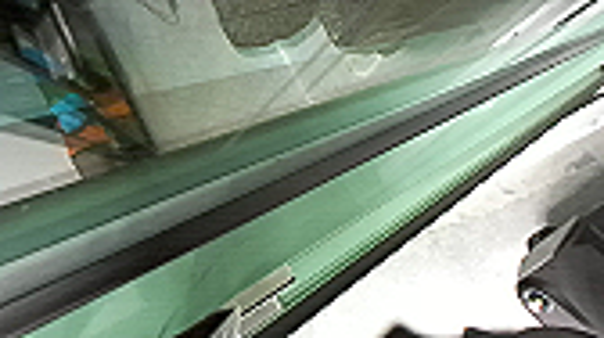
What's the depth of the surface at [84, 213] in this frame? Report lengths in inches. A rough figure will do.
about 6 inches
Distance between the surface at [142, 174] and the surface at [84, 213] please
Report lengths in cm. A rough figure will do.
about 3 centimeters
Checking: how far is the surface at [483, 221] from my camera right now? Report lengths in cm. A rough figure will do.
about 103 centimeters
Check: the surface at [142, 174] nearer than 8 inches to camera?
yes
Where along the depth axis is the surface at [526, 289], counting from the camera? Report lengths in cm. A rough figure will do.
about 71 centimeters
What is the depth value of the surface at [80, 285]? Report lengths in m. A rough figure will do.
about 0.16 meters
